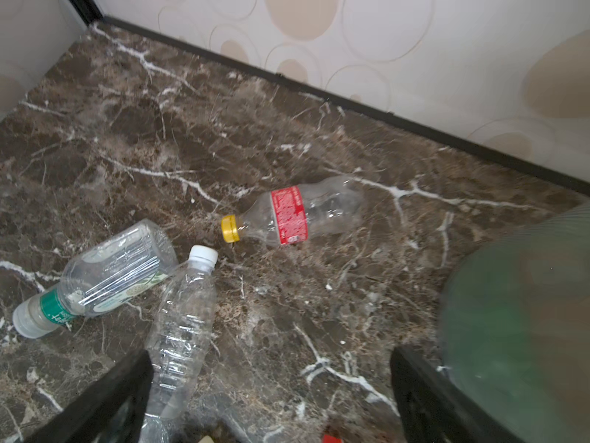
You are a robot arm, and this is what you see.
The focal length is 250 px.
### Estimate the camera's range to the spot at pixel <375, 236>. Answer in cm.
roughly 32.2 centimetres

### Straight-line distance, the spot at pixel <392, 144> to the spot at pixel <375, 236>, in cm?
roughly 13.3 centimetres

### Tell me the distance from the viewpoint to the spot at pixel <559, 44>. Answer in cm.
roughly 27.8 centimetres

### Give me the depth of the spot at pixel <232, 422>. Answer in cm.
roughly 25.3 centimetres

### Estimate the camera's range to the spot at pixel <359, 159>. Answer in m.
roughly 0.356 metres

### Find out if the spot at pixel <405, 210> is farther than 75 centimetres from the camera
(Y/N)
N

